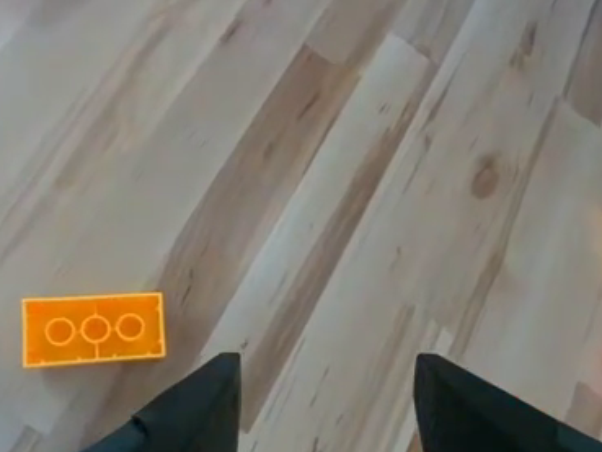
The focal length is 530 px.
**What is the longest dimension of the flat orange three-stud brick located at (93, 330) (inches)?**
It's 2.6 inches long.

